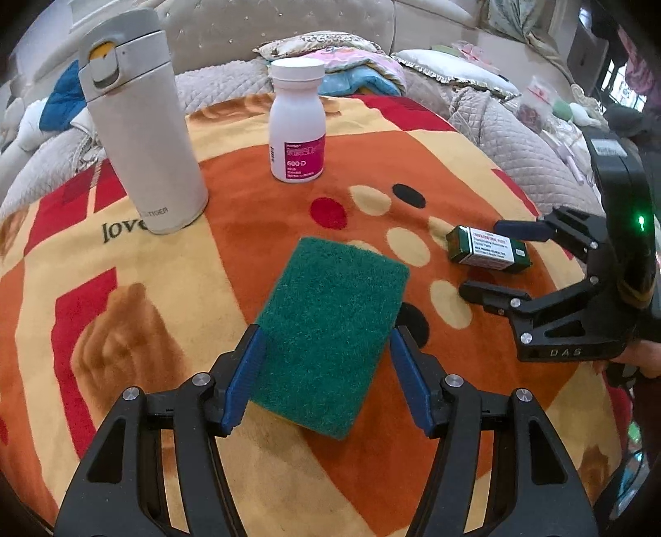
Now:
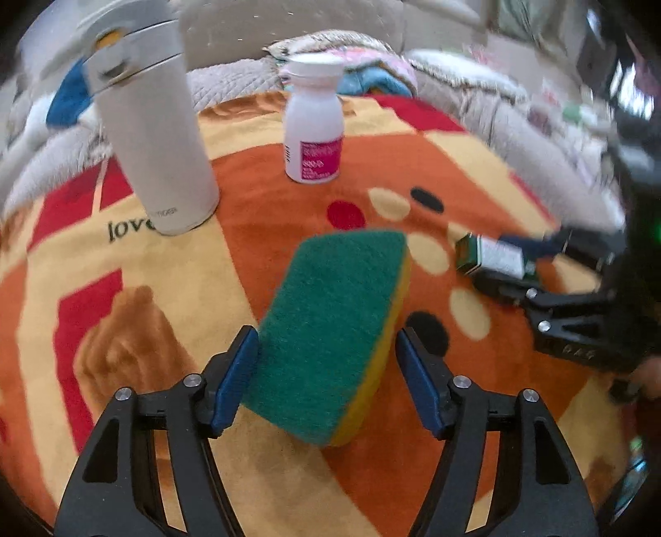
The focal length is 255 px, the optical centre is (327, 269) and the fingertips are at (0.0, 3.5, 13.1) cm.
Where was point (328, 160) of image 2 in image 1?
[311, 160]
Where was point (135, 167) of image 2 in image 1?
[127, 170]
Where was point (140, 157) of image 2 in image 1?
[132, 161]
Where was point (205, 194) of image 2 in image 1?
[194, 195]
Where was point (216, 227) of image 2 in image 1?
[205, 226]
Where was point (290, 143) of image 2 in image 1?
[274, 144]
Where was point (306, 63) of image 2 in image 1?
[286, 67]
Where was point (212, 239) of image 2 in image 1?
[201, 237]
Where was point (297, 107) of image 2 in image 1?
[280, 109]
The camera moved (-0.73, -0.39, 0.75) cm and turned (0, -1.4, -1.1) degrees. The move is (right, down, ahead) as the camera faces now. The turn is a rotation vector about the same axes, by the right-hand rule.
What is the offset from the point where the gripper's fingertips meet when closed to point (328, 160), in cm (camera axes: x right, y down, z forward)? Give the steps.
Same point in image 1: (311, 160)
Lens distortion: small
With the camera's turn undone = (311, 160) rotated by (0, 1.4, 1.1) degrees = (319, 160)
Disparity in x = 319 - 328 = -9 px, too small to triangulate
Depth by eye ≈ 18.9 cm
Right of the camera ≈ 0.1 cm
Down from the camera ≈ -8.7 cm
From the fingertips = (right, down, depth) - fingertips = (0.1, -8.7, 18.9) - (0.0, 3.5, 13.1) = (0.1, -12.2, 5.8) cm
Between the fingers? no
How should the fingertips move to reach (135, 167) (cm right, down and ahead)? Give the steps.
Same point in image 1: (127, 170)
Lens distortion: too large to triangulate
Depth by eye ≈ 11.7 cm
Right of the camera ≈ -12.0 cm
Down from the camera ≈ -6.4 cm
From the fingertips = (right, down, depth) - fingertips = (-12.0, -6.4, 11.7) - (0.0, 3.5, 13.1) = (-12.0, -9.9, -1.4) cm
Between the fingers? no
